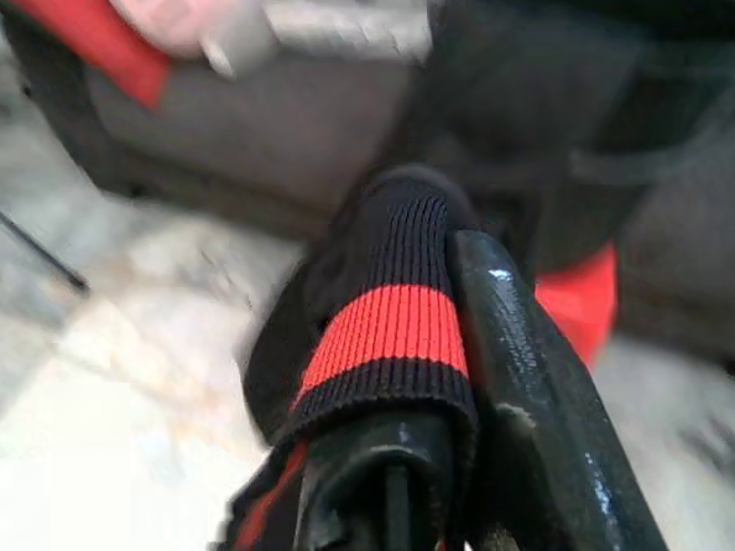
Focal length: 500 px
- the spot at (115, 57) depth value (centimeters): 87
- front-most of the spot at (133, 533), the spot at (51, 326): spot at (133, 533)
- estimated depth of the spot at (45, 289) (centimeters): 107
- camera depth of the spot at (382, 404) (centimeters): 7
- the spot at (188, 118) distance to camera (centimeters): 93
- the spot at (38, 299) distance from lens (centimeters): 105
